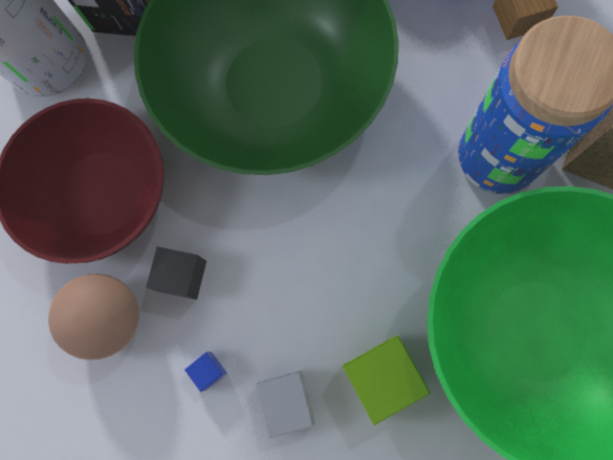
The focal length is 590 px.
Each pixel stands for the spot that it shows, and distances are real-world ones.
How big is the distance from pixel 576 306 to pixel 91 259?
1.079 ft

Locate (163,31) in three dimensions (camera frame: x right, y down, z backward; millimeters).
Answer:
(-103, -143, -424)

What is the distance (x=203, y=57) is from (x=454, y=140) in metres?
0.20

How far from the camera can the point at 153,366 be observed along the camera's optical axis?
41.3 centimetres

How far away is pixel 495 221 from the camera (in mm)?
373

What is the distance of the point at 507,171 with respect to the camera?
370 mm

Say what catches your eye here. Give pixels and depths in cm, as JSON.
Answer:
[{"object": "bowl", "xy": [265, 65], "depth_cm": 45.0}, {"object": "block", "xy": [386, 379], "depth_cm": 36.3}, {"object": "jar", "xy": [542, 102], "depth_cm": 28.6}, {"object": "ball", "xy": [93, 316], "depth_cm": 36.8}]

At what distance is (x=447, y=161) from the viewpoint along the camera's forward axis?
43.1 centimetres

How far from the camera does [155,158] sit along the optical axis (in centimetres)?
41.7

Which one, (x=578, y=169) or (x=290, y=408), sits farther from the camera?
(x=578, y=169)

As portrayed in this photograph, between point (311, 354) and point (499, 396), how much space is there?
12.7 centimetres

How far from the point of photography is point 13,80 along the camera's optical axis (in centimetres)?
43.1

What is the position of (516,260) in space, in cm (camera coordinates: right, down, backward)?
(14.5, 2.1, -40.3)

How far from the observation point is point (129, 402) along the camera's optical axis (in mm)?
409

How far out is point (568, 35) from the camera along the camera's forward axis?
0.960 feet

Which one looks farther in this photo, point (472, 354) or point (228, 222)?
point (228, 222)

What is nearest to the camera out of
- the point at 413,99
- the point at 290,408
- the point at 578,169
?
the point at 290,408

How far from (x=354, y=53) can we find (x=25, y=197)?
260 mm
